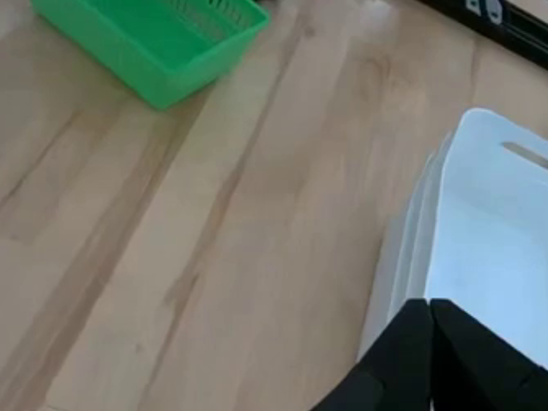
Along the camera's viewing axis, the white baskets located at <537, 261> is 382 mm out.
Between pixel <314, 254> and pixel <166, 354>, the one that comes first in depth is pixel <166, 354>.
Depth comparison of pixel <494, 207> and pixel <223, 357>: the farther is pixel <494, 207>.
